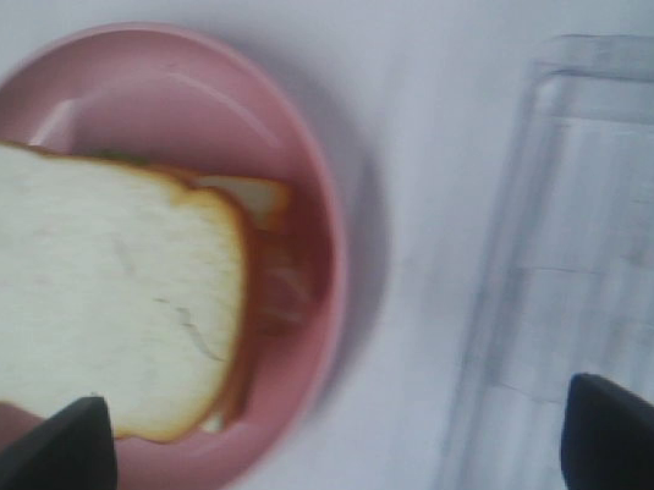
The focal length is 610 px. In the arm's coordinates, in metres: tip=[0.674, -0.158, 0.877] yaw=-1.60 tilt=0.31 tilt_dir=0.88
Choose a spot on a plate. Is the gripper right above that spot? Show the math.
Plate: at (161, 92)
Where the gripper would land: (400, 287)
Gap right in the picture ≈ -0.109 m
Gap up in the picture ≈ 0.083 m
Picture right, in the arm's axes = (cos(yaw), sin(yaw)) = (cos(-1.60), sin(-1.60)) = (-0.029, -1.000)
Picture up, in the arm's axes = (-sin(yaw), cos(yaw)) = (1.000, -0.029)
Move = gap right × picture right + gap up × picture up = -0.109 × (-0.029, -1.000) + 0.083 × (1.000, -0.029) = (0.086, 0.107) m
Goal = tip + move = (0.674, -0.158) + (0.086, 0.107) = (0.760, -0.051) m
Length of the move = √(0.086² + 0.107²) = 0.137 m
Lined up (within 0.02 m)? 0.137 ≥ 0.02, so no
